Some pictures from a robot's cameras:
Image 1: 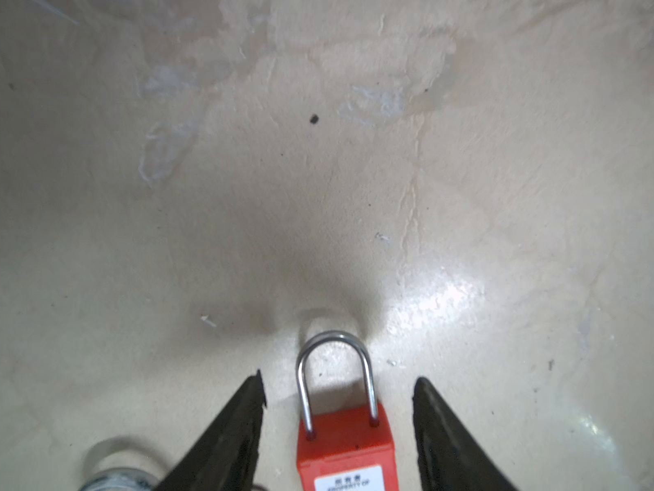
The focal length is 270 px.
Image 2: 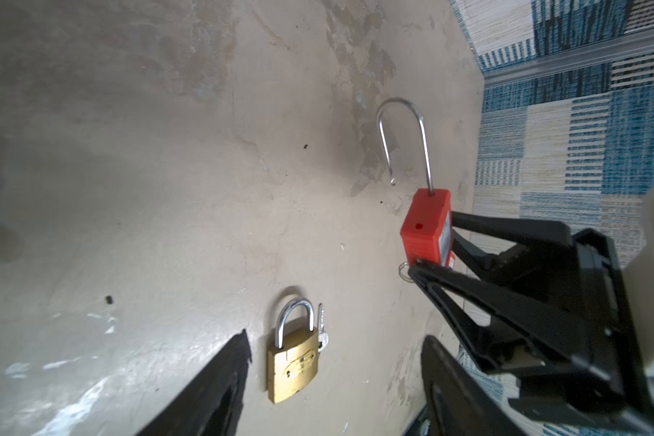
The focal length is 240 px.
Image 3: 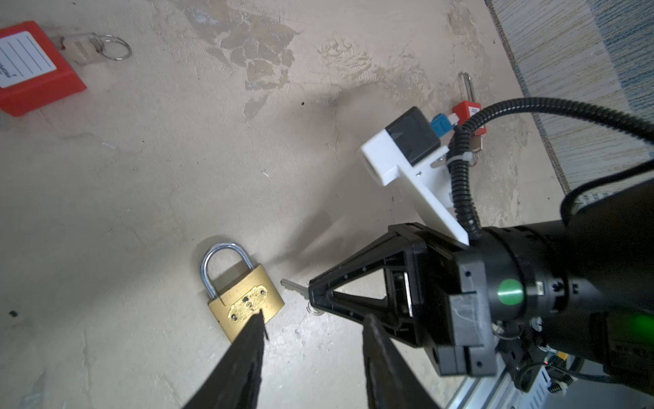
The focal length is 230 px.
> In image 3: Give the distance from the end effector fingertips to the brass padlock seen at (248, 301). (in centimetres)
10 cm
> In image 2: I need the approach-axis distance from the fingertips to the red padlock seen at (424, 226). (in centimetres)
6 cm
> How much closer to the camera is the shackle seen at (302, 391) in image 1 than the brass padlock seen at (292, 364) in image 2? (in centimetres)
8 cm
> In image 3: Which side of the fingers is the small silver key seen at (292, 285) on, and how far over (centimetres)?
Left: 2 cm
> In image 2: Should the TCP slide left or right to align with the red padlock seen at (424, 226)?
Right
